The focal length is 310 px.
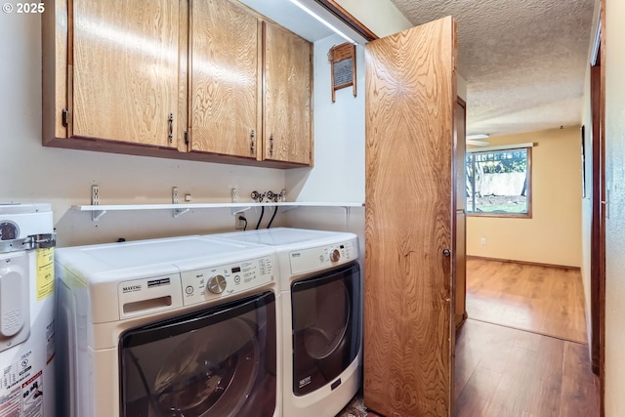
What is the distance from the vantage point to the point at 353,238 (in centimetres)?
179

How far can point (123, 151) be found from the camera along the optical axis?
157cm

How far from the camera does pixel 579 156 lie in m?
4.78

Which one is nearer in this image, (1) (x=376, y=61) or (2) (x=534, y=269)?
(1) (x=376, y=61)

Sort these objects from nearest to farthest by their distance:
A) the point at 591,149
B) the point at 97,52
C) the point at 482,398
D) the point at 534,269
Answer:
the point at 97,52, the point at 482,398, the point at 591,149, the point at 534,269

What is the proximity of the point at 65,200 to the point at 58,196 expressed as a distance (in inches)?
1.3

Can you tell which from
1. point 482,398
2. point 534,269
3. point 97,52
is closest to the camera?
point 97,52

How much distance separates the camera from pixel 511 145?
5500mm

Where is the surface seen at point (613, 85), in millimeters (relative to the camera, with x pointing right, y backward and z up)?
(1086, -1113, 443)

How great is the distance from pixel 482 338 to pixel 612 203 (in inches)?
76.1

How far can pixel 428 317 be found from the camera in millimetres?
1536

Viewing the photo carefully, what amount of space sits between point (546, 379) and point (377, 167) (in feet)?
6.10

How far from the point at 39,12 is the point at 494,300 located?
447 centimetres

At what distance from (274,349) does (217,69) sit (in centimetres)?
145

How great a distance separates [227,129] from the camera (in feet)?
5.70

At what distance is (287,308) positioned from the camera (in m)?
1.35

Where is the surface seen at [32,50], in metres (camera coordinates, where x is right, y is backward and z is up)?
(-1.20, -1.33, 0.68)

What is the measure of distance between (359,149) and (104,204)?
1.49m

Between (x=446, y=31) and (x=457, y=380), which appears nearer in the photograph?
(x=446, y=31)

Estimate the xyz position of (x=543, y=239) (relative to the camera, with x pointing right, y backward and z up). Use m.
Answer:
(3.91, -5.23, -0.53)

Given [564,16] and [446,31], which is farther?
[564,16]

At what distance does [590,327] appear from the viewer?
2.39m

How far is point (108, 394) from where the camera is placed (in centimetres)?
86
